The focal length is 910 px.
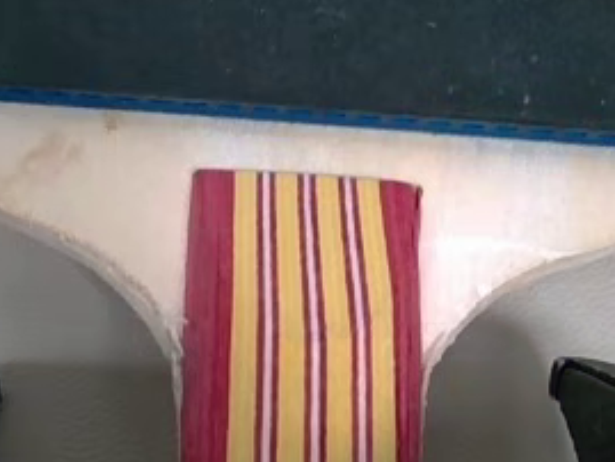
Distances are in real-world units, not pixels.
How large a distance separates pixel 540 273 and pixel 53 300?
0.190ft

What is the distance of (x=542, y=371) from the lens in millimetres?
119

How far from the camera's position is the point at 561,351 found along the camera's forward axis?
121 millimetres

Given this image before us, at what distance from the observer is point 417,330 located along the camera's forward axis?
0.302ft

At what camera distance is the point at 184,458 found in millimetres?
83

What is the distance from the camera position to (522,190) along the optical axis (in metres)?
0.104

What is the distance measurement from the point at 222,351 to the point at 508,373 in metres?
0.047

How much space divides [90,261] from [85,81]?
20 mm

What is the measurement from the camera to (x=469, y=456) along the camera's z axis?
4.39 inches

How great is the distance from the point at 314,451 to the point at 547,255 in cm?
3.7

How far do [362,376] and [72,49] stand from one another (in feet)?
0.154

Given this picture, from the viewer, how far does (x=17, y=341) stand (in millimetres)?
106

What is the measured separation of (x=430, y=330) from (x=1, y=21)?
57 mm

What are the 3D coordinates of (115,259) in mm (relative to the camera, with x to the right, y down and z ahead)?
(-20, 3, 93)

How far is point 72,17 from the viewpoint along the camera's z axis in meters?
0.098

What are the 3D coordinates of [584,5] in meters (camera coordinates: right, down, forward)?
(0.031, -0.025, 0.110)

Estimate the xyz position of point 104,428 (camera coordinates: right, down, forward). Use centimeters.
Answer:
(-2.4, 2.4, 10.4)

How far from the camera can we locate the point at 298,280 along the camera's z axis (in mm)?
89
